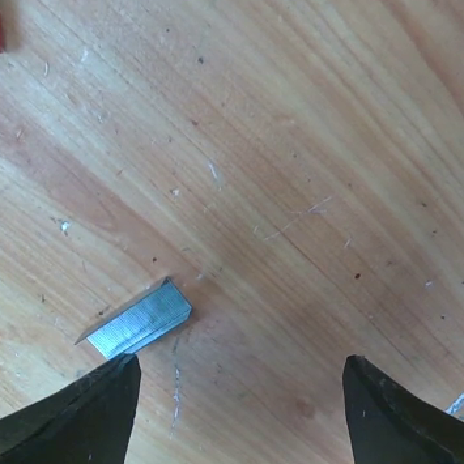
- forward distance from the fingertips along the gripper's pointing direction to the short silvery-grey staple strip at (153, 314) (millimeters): 15
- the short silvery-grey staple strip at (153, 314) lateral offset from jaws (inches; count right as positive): -1.0
